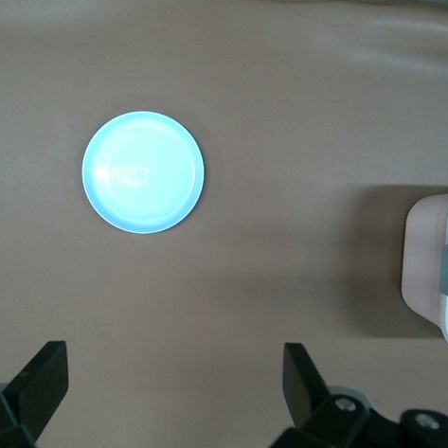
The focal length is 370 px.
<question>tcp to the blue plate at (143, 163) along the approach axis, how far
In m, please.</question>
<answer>The blue plate: 0.42 metres.</answer>
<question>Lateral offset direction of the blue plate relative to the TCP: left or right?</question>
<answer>Left, no doubt.</answer>
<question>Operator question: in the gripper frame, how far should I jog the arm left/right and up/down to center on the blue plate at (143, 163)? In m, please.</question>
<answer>The gripper should go 0.08 metres to the left and 0.12 metres up.</answer>
